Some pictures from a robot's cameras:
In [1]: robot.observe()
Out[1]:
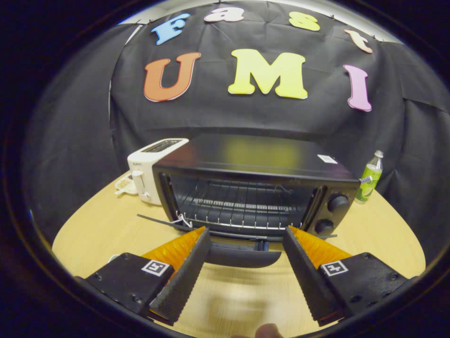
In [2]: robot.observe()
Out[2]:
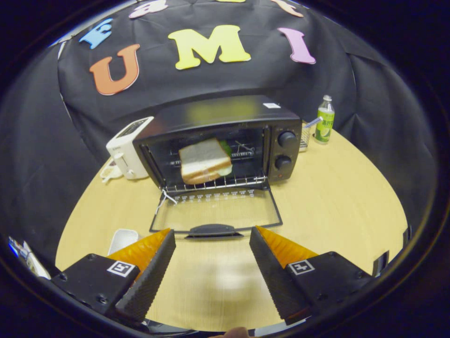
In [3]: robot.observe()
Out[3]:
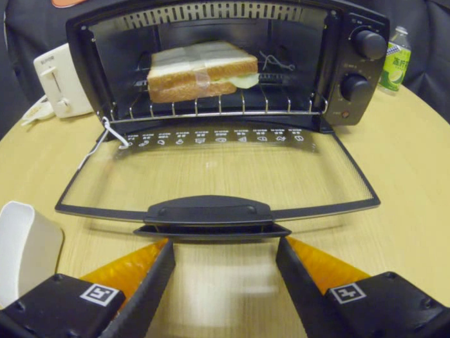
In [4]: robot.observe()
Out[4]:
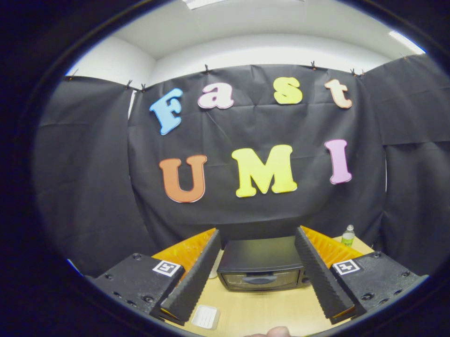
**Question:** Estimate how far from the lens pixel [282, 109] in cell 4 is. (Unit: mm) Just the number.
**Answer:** 869

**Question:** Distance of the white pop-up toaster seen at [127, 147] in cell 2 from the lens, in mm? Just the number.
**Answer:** 343

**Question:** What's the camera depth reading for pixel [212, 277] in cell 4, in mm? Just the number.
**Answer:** 507

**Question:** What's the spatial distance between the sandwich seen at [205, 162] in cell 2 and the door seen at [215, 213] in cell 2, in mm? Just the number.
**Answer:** 127

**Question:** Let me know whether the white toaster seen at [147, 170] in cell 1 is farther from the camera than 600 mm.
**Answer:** no

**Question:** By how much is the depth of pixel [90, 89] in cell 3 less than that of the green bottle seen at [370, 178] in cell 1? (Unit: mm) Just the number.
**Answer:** 44

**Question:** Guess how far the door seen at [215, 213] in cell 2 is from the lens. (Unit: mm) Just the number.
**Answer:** 311

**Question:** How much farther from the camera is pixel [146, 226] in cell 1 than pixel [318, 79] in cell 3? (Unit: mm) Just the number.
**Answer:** 137

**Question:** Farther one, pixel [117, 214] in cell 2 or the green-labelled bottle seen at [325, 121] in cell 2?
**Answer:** green-labelled bottle seen at [325, 121] in cell 2

